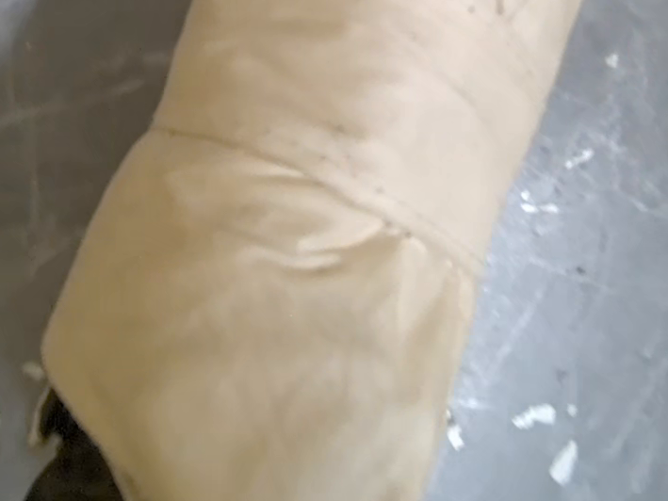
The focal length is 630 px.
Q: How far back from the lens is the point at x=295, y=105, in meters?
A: roughly 0.080m
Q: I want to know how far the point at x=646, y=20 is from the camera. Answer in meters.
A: roughly 0.154m
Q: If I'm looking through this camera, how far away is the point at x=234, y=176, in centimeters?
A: roughly 7.9cm
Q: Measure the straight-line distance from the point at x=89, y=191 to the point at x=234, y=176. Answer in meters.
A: roughly 0.064m
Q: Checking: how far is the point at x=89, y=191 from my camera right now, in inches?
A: roughly 5.1in
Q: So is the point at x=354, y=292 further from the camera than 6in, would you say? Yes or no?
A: no
